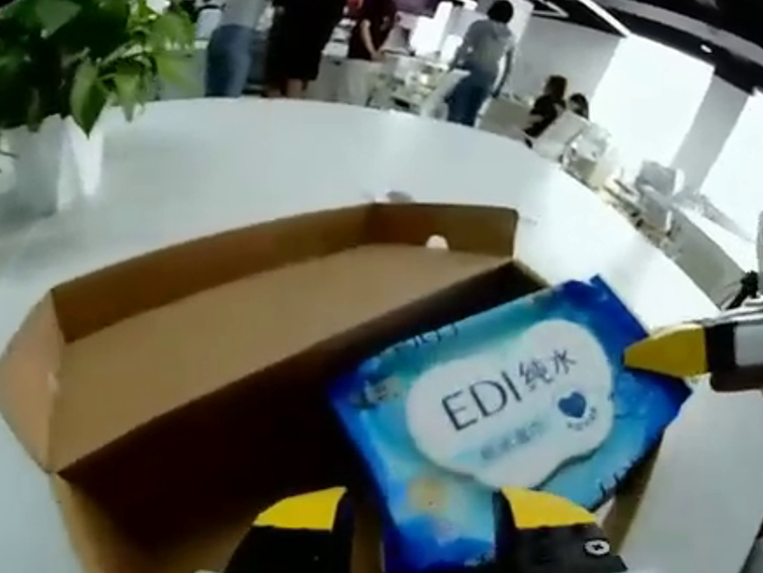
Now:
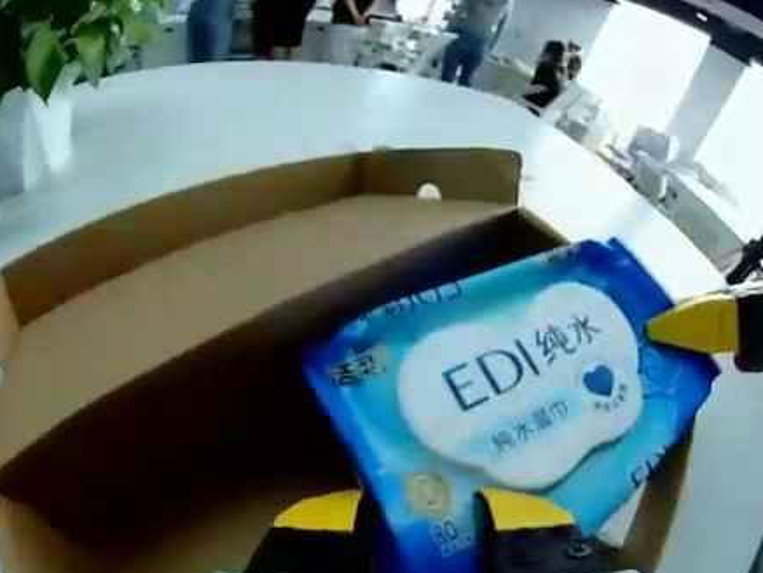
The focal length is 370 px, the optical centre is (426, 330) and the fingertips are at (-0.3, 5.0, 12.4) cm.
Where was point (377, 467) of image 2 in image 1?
[386, 475]
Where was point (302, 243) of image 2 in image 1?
[326, 289]
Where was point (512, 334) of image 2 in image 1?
[500, 367]
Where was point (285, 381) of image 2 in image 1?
[311, 406]
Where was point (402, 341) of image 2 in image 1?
[409, 373]
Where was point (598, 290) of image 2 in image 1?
[578, 326]
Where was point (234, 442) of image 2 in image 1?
[264, 455]
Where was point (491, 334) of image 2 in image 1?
[482, 367]
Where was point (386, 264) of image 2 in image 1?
[398, 311]
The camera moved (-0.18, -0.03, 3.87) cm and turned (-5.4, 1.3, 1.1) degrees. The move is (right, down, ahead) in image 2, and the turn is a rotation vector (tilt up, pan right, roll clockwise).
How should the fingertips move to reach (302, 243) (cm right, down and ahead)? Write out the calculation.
Same point in image 1: (326, 289)
Lens distortion: too large to triangulate
Depth ~ 17.6 cm
Right of the camera ~ -6.2 cm
Down from the camera ~ -4.4 cm
From the fingertips = (right, down, depth) - fingertips = (-6.2, -4.4, 17.6) - (-0.3, 5.0, 12.4) = (-5.9, -9.4, 5.2) cm
Would closing now pinch that exact spot? no
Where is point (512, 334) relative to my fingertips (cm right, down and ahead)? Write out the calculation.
Same point in image 1: (500, 367)
Lens distortion: small
Corrected for the turn = (500, 367) rotated by (5.4, -1.3, -1.1) degrees = (491, 331)
Shift in x = 491 - 512 = -21 px
Pixels from centre = 491 - 426 = 65 px
Depth = (focal length * move right - pixels from centre * move ahead) / shift = (370 * (-0.18) - 65 * 3.87) / (-21) = (-66.6 - 251.55) / (-21) = -318.15 / (-21) = 15.1 cm
Right of the camera = (x - centre x) * depth / focal length = (512 - 426) * 15.1 / 370 = 3.5 cm
Down from the camera = (y - centre y) * depth / focal length = (334 - 330) * 15.1 / 370 = 0.2 cm
From the fingertips = (right, down, depth) - fingertips = (3.5, 0.2, 15.1) - (-0.3, 5.0, 12.4) = (3.8, -4.8, 2.7) cm
Would closing now pinch that exact spot? no
